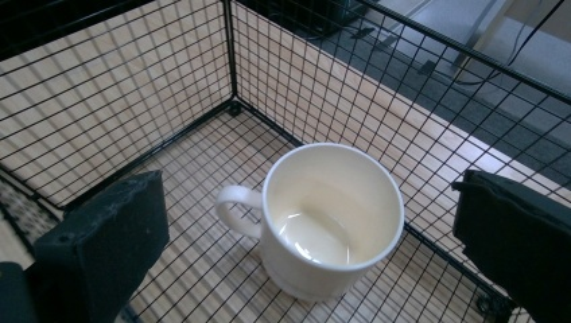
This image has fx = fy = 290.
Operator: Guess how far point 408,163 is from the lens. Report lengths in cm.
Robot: 30.4 cm
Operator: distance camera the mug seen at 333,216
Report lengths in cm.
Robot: 24.7 cm
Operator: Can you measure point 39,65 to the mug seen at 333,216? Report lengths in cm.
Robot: 39.5 cm
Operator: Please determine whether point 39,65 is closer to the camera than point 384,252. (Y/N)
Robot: N
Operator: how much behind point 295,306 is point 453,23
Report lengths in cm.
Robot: 113.5 cm
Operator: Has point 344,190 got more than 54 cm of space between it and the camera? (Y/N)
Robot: N
